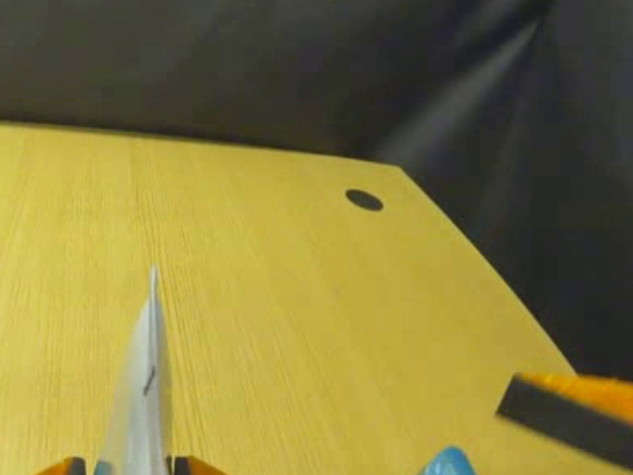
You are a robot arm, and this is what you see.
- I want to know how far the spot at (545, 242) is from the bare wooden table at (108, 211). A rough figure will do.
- Approx. 743 millimetres
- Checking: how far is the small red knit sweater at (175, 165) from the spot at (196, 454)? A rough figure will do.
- No small red knit sweater in view
